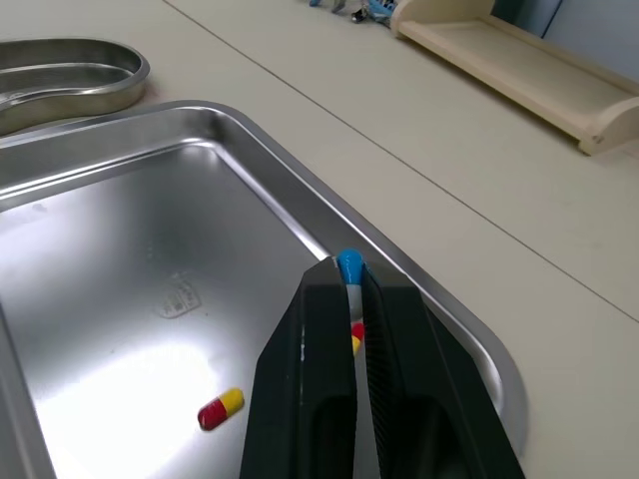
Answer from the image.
**How far do you reckon pixel (322, 337) is from the blue-white capsule at (348, 265), in inches?**
Around 1.4 in.

**Which sits in front relative to the camera, pixel (222, 345) or the blue-white capsule at (348, 265)?**
The blue-white capsule at (348, 265).

**Say which is nearer to the lens: pixel (590, 273) or pixel (327, 290).**
That's pixel (327, 290).

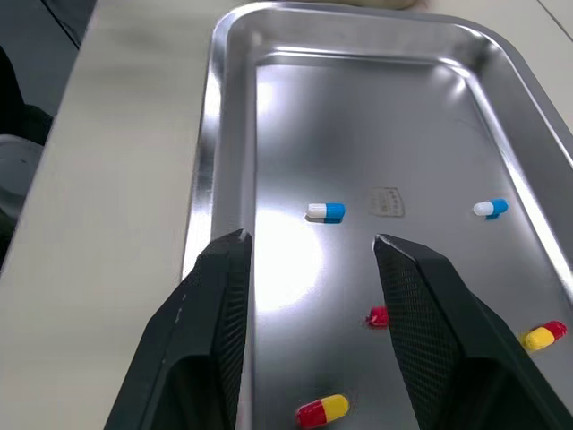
**How far do you reckon pixel (522, 94) is from the blue-white capsule at (326, 210), in inches?**
Around 6.1 in.

**Which sits in front relative to the camera, the blue-white capsule at (326, 210) or the red-yellow capsule at (322, 409)?**
The red-yellow capsule.

**Say which is nearer to the lens: pixel (291, 329) or pixel (495, 241).**
That's pixel (291, 329).

